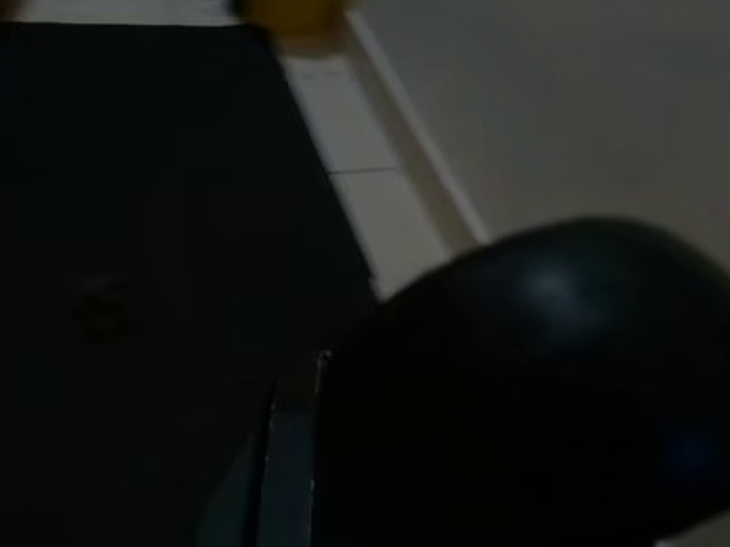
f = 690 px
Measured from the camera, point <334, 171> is 122 cm away.
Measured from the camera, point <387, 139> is 132 cm away.
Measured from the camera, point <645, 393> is 8 cm away.
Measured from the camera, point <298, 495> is 7 cm away.
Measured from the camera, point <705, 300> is 9 cm away.
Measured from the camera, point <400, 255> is 115 cm away.
